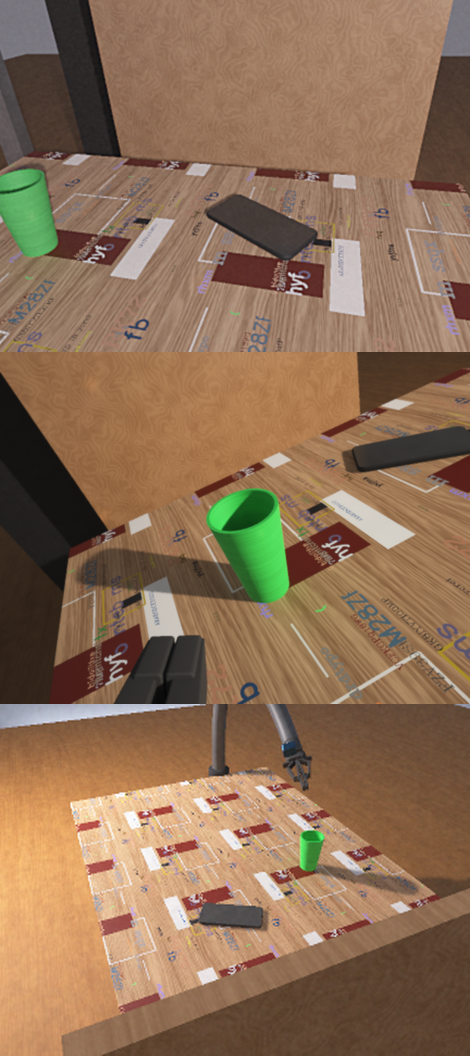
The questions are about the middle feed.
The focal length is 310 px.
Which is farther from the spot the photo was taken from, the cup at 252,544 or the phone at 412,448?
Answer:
phone
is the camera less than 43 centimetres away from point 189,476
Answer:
No
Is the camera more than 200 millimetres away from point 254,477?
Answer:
Yes
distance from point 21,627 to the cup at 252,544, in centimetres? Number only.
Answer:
157.8
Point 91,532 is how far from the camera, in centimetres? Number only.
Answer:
112.7
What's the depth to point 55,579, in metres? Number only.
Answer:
1.163
